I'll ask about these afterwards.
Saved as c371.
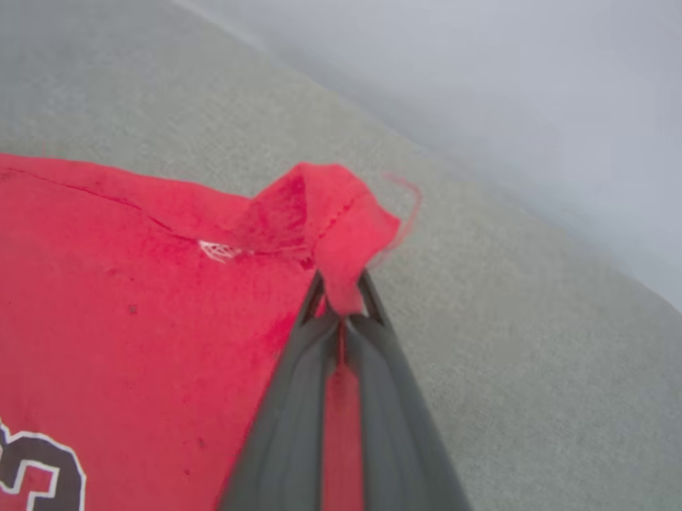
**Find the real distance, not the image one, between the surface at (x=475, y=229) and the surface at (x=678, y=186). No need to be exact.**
0.26 metres

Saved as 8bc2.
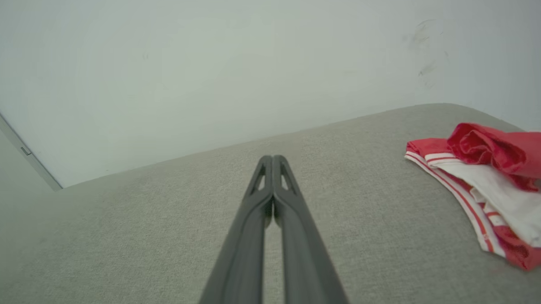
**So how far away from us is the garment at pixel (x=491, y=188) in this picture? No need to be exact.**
0.20 metres

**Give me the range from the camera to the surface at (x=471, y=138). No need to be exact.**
0.24 metres

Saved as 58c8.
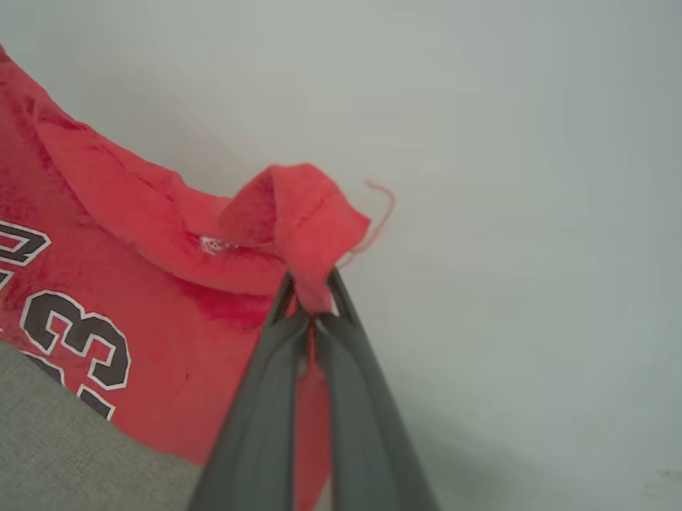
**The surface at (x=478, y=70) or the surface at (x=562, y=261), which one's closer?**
the surface at (x=478, y=70)

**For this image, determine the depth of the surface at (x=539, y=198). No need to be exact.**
0.25 metres

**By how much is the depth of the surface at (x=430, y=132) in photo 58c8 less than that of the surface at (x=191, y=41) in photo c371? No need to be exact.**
0.07 metres

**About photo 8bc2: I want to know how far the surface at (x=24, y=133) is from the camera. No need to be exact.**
0.79 metres

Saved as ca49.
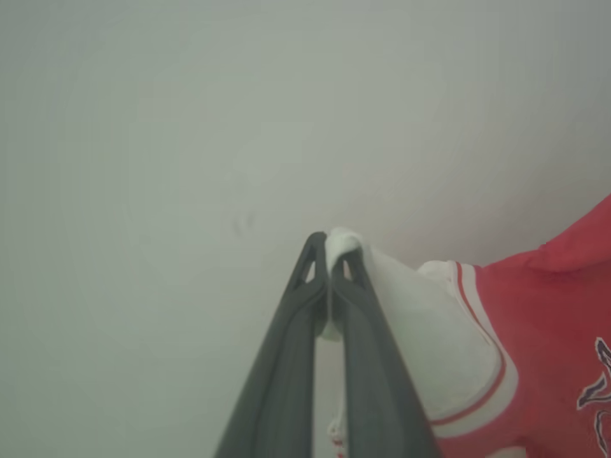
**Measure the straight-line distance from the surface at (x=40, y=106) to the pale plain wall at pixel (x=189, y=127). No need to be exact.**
0.11 metres

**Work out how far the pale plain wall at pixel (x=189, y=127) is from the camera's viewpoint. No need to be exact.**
0.26 metres

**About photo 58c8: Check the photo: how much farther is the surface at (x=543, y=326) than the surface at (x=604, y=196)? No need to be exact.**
0.07 metres

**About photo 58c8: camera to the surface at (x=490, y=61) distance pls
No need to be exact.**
0.21 metres

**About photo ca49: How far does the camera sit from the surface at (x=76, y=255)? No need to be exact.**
0.28 metres

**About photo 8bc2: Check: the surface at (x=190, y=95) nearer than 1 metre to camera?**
yes

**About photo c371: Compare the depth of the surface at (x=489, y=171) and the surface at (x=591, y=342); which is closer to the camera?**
the surface at (x=591, y=342)

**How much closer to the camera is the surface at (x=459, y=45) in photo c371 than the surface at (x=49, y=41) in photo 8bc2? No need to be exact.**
0.25 metres

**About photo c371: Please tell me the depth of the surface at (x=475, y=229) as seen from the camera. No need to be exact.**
0.29 metres

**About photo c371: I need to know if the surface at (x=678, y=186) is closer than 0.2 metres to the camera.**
no

